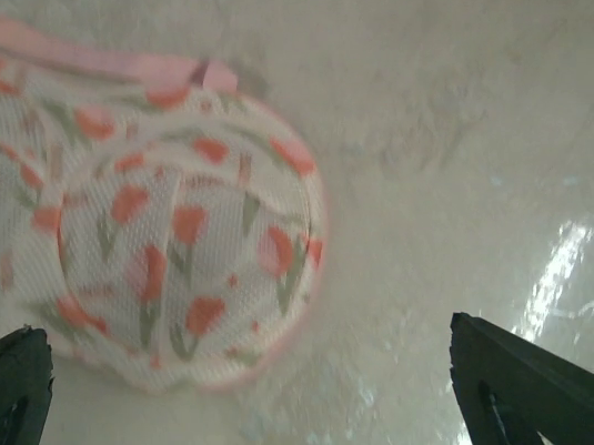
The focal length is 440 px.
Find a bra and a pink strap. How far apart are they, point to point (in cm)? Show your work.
Bra: at (109, 200), depth ≈ 23.1 cm
Pink strap: at (8, 36), depth ≈ 32.1 cm
Gap in the image plane ≈ 16.0 cm
Depth gap = 32.1 - 23.1 = 9.0 cm
Distance = √(gap in the image plane² + depth gap²) = √(16.0² + 9.0²) = 18.4 cm
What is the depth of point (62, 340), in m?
0.235
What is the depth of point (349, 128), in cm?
28.1
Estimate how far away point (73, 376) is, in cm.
24.9
